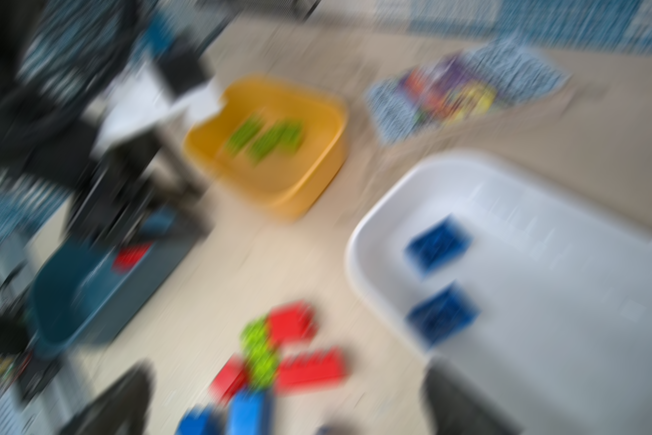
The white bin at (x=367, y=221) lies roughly 20.6 cm from the fingertips.
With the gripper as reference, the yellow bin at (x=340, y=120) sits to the right.
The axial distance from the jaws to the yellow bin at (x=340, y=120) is 32.4 cm.
